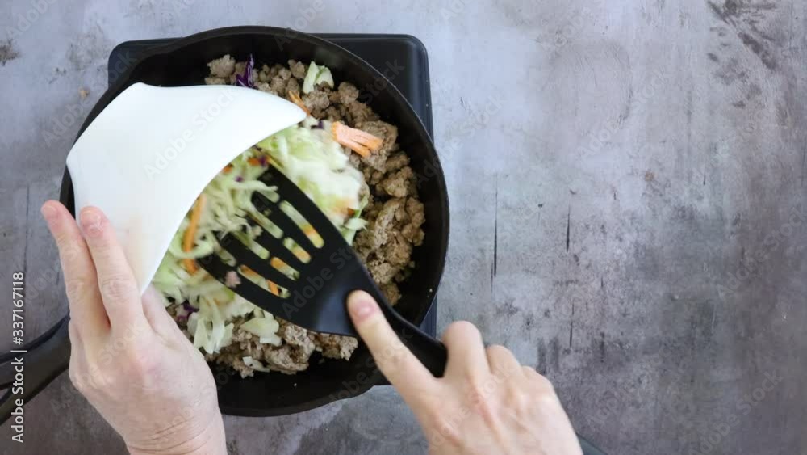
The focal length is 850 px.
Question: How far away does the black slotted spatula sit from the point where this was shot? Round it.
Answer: ~57 centimeters

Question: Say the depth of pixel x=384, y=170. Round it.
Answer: ~65 centimeters

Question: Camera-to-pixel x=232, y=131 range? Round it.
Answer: ~56 centimeters

